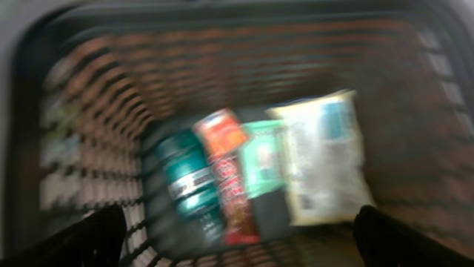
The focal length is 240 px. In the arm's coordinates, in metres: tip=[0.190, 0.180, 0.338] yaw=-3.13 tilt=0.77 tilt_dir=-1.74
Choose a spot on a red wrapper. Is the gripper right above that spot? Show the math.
Red wrapper: pixel (225, 174)
Going straight down, the gripper lands at: (204, 209)
Gap right in the image ≈ 0.033 m
Gap up in the image ≈ 0.056 m
Image right, in the arm's axes = (cos(yaw), sin(yaw)) = (cos(-3.13), sin(-3.13)) = (-1.000, -0.012)
Image up, in the arm's axes = (-sin(yaw), cos(yaw)) = (0.012, -1.000)
Move = gap right * image right + gap up * image up = 0.033 * (-1.000, -0.012) + 0.056 * (0.012, -1.000) = (-0.032, -0.056) m
Goal = tip + move = (0.190, 0.180) + (-0.032, -0.056) = (0.158, 0.124) m
Length of the move = sqrt((-0.032)^2 + (-0.056)^2) = 0.064 m
Lined up (within 0.02 m)? 0.064 >= 0.02, so no
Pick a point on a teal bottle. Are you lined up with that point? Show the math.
Teal bottle: pixel (185, 182)
Going straight down, the gripper lands at: (204, 209)
Gap right in the image ≈ -0.032 m
Gap up in the image ≈ 0.041 m
Image right, in the arm's axes = (cos(yaw), sin(yaw)) = (cos(-3.13), sin(-3.13)) = (-1.000, -0.012)
Image up, in the arm's axes = (-sin(yaw), cos(yaw)) = (0.012, -1.000)
Move = gap right * image right + gap up * image up = -0.032 * (-1.000, -0.012) + 0.041 * (0.012, -1.000) = (0.032, -0.041) m
Goal = tip + move = (0.190, 0.180) + (0.032, -0.041) = (0.222, 0.139) m
Length of the move = sqrt(0.032^2 + (-0.041)^2) = 0.052 m
Lined up (within 0.02 m)? 0.052 >= 0.02, so no
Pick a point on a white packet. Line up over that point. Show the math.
White packet: pixel (321, 160)
Going straight down, the gripper lands at: (204, 209)
Gap right in the image ≈ 0.189 m
Gap up in the image ≈ 0.080 m
Image right, in the arm's axes = (cos(yaw), sin(yaw)) = (cos(-3.13), sin(-3.13)) = (-1.000, -0.012)
Image up, in the arm's axes = (-sin(yaw), cos(yaw)) = (0.012, -1.000)
Move = gap right * image right + gap up * image up = 0.189 * (-1.000, -0.012) + 0.080 * (0.012, -1.000) = (-0.188, -0.082) m
Goal = tip + move = (0.190, 0.180) + (-0.188, -0.082) = (0.002, 0.098) m
Length of the move = sqrt((-0.188)^2 + (-0.082)^2) = 0.205 m
Lined up already (within 0.02 m)? 0.205 >= 0.02, so no
